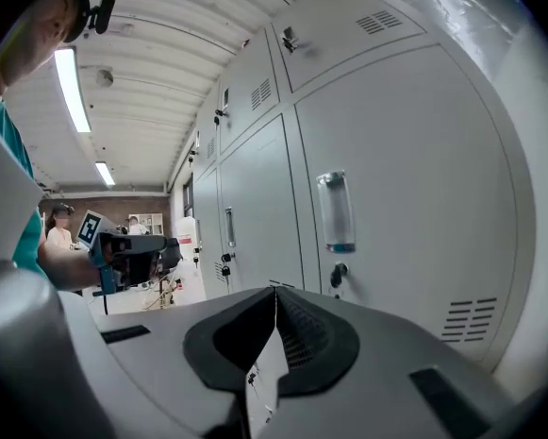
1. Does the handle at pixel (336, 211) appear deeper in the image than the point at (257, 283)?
Nope.
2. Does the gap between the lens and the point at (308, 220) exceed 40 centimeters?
Nope.
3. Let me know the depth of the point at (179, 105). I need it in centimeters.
About 147.0 centimeters.
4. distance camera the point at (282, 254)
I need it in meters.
About 0.257 meters.
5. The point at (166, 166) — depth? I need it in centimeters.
About 308.7 centimeters.
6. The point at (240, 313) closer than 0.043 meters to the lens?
Nope.
